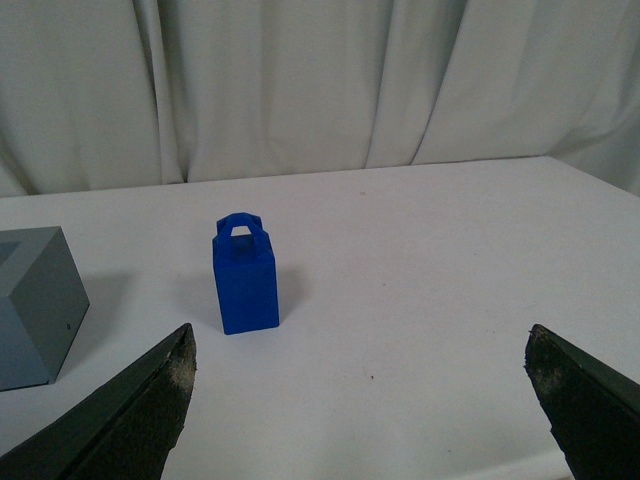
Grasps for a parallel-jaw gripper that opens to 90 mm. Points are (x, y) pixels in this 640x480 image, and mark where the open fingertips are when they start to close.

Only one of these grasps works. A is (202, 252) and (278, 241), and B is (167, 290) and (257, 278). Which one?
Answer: A

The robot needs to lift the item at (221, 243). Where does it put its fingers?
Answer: [[198, 253], [284, 243]]

